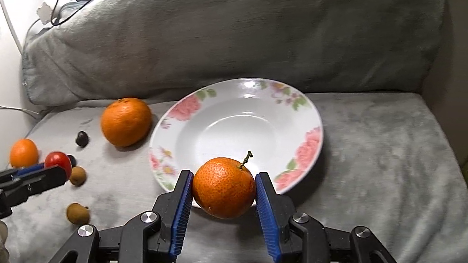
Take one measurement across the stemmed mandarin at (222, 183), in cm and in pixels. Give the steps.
Physical size ≈ 3.5 cm
Edges: (219, 157), (228, 219)
Apparent size = √((228 - 219)² + (219 - 157)²) = 63 px
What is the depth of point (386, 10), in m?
0.169
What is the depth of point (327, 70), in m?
0.247
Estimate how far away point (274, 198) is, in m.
0.093
